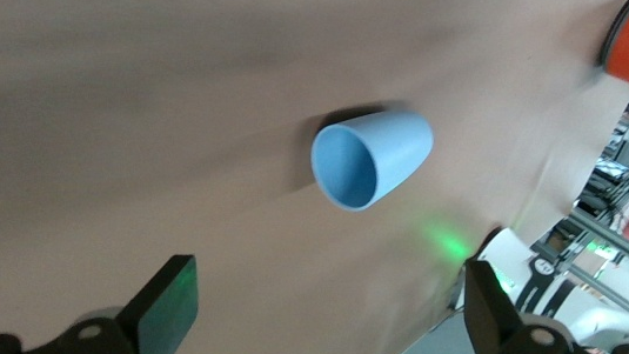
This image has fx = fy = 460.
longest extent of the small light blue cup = 0.121 m.
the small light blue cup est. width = 0.071 m.
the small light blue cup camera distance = 0.425 m.
